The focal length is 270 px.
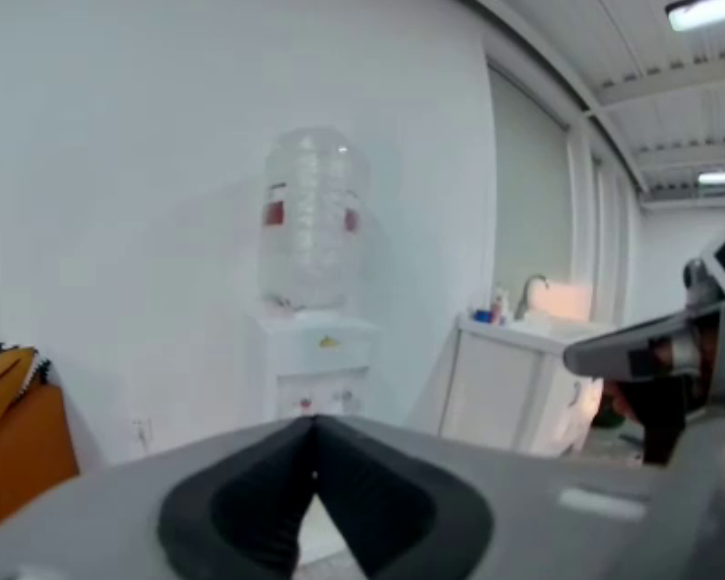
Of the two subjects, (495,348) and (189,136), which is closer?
(189,136)

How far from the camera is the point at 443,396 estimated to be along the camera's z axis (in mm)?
1387

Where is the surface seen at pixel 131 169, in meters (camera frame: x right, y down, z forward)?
(-0.698, -0.383, 0.610)

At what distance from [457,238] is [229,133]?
3.510 feet

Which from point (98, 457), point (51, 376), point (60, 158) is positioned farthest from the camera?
point (98, 457)

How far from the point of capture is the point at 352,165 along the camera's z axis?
70.7cm

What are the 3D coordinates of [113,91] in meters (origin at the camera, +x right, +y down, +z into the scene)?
(-0.774, -0.666, 0.530)

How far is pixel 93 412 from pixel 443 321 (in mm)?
1485

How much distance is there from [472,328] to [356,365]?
2.603 feet

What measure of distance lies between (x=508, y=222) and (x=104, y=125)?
6.534 ft

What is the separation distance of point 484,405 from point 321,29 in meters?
1.767

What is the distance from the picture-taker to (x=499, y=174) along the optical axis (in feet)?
5.004

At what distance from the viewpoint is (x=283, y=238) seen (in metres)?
0.636

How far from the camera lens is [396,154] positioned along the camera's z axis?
3.530ft

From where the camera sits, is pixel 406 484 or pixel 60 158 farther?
pixel 60 158

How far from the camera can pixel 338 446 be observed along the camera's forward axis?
0.296ft

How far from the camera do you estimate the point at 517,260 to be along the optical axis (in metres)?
1.695

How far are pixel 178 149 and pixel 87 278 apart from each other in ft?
1.681

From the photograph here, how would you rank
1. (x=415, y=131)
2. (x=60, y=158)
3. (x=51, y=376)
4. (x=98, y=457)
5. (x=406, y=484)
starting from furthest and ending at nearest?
(x=415, y=131), (x=98, y=457), (x=51, y=376), (x=60, y=158), (x=406, y=484)

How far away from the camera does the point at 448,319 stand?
52.12 inches

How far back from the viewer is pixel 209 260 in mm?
772

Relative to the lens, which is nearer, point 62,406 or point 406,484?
point 406,484

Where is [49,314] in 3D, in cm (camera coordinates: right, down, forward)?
(-97.6, 9.0, 51.9)
